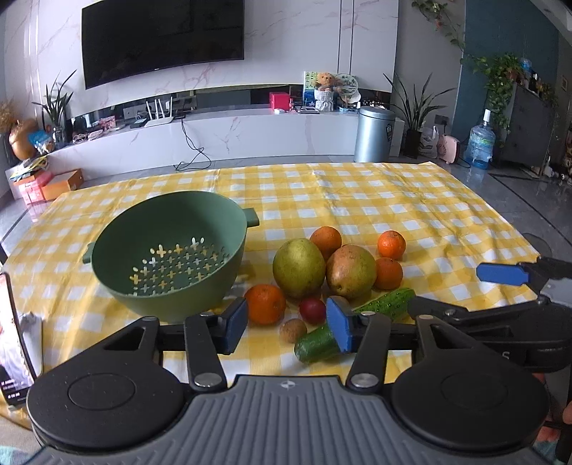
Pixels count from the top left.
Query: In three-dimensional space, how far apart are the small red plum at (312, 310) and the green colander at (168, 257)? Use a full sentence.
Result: Taking depth into account, the small red plum at (312, 310) and the green colander at (168, 257) are 22.9 centimetres apart.
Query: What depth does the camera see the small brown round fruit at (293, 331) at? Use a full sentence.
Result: In camera coordinates, the small brown round fruit at (293, 331) has a depth of 26.4 centimetres.
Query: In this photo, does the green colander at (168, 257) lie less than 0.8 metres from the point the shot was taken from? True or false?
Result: true
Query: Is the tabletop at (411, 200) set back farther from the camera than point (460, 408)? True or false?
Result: true
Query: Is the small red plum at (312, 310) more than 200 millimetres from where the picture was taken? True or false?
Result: true
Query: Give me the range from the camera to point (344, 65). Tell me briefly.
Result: The distance from the camera to point (344, 65) is 169.7 centimetres.
